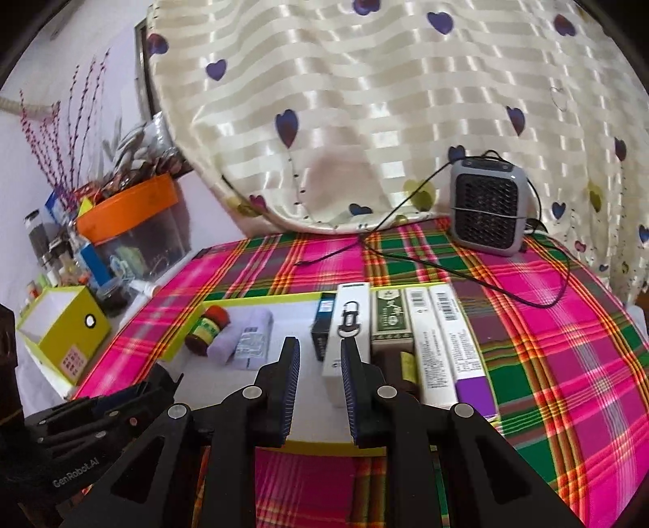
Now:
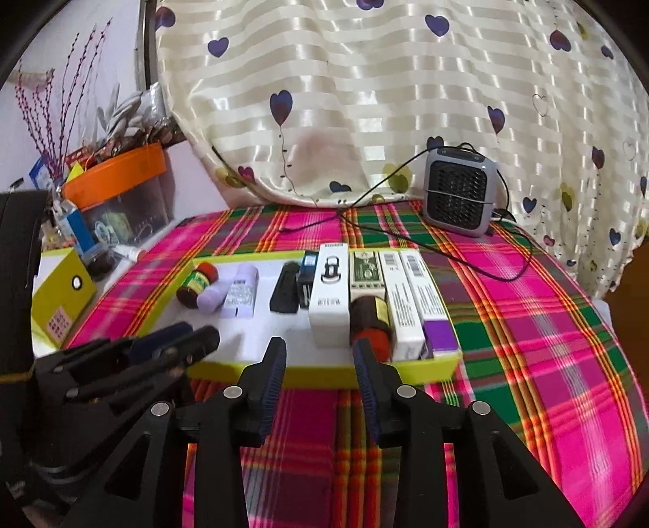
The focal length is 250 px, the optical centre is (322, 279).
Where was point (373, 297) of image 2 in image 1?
[399, 351]
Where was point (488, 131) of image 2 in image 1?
[510, 134]
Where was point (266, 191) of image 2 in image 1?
[281, 220]
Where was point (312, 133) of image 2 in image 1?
[324, 153]
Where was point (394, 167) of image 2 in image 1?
[415, 183]
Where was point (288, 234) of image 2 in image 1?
[306, 266]
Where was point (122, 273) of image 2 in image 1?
[137, 310]
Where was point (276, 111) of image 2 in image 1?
[282, 132]
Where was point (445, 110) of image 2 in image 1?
[464, 115]
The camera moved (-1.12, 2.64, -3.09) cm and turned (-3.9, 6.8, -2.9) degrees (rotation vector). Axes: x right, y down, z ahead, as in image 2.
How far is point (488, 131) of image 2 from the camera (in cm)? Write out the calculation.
Same point in image 1: (510, 134)
Lens distortion: too large to triangulate
Depth ≈ 35.6 cm
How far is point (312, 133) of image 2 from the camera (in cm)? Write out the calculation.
Same point in image 1: (324, 153)
Lens distortion: too large to triangulate
Depth ≈ 36.8 cm
